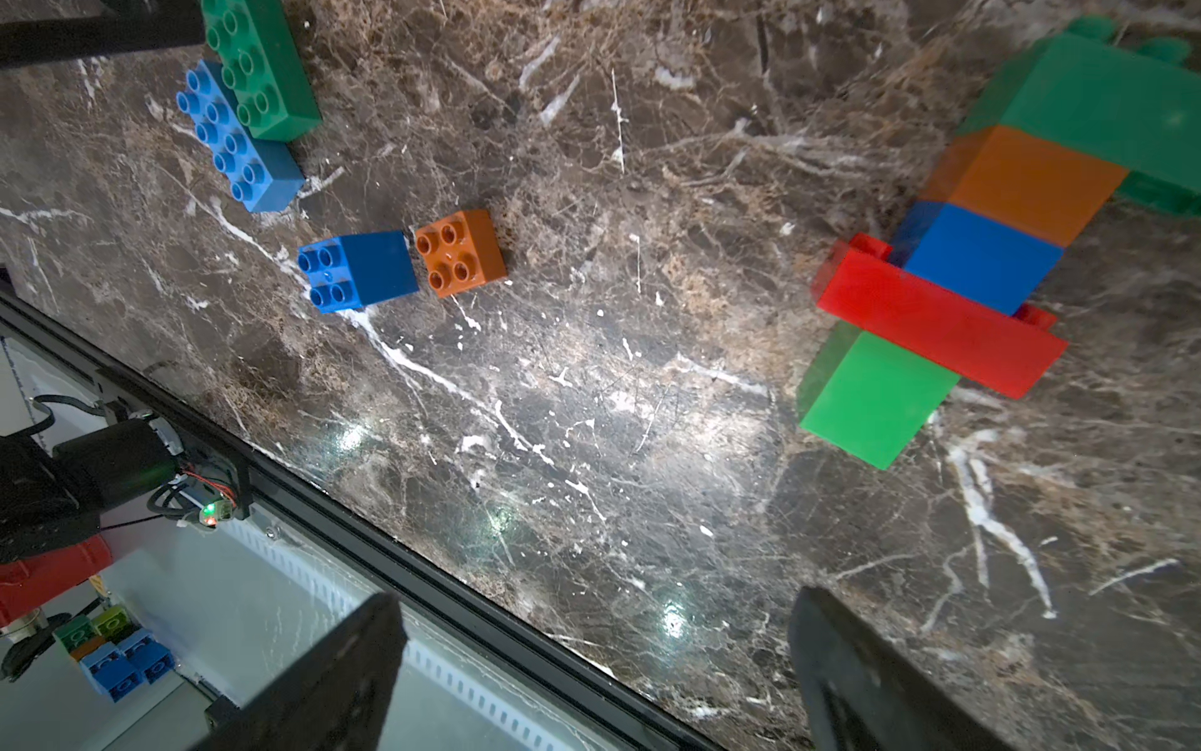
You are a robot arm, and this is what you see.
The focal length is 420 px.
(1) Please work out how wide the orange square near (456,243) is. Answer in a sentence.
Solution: The physical width of the orange square near (456,243) comes out to 3.6 cm.
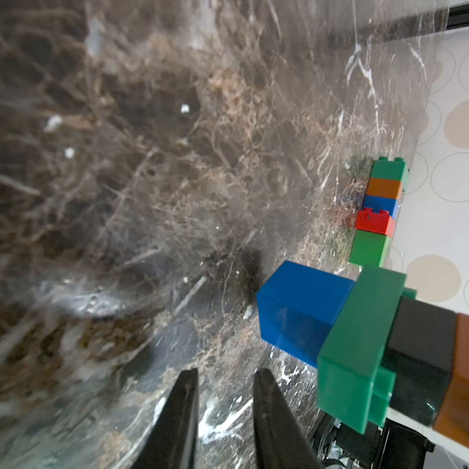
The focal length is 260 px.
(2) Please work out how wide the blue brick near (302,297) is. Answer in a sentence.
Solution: The physical width of the blue brick near (302,297) comes out to 3.6 cm.
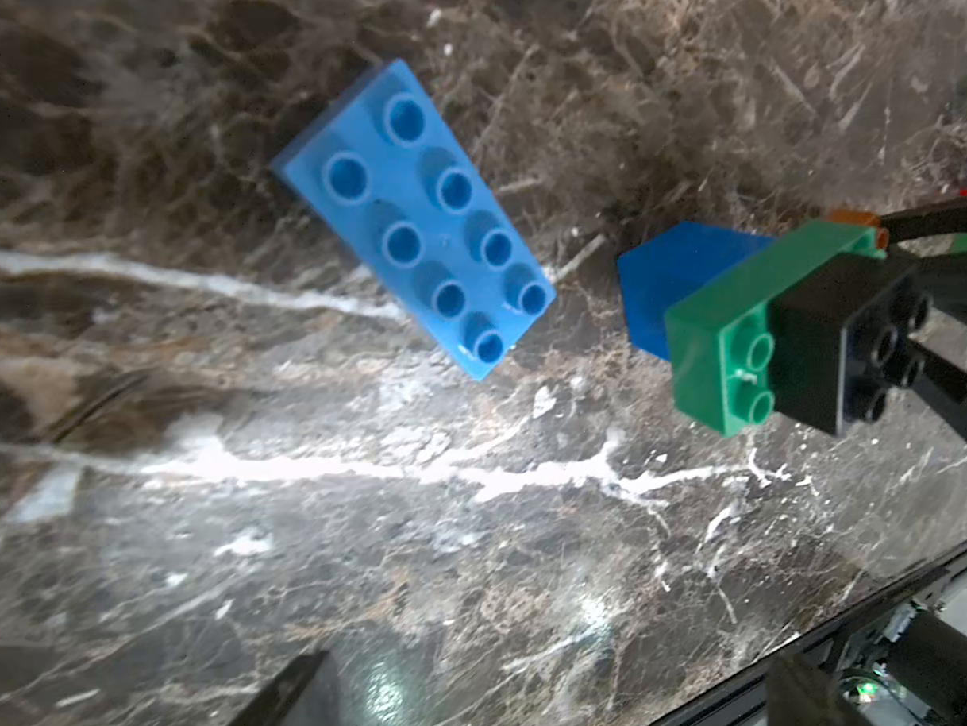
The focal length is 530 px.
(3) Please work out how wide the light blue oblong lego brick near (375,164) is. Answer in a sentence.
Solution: The physical width of the light blue oblong lego brick near (375,164) comes out to 3.0 cm.
